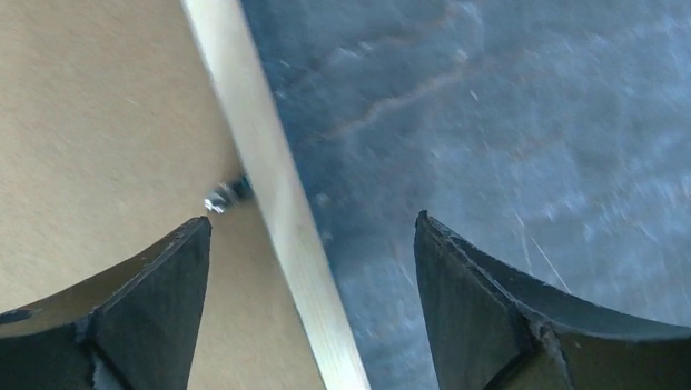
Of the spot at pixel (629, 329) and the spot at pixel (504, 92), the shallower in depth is the spot at pixel (629, 329).
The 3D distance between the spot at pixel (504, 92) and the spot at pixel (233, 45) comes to 95 millimeters.
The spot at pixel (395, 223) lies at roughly 178 millimeters from the camera.
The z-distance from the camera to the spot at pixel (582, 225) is 190 millimeters.
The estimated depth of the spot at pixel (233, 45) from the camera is 146 millimeters.
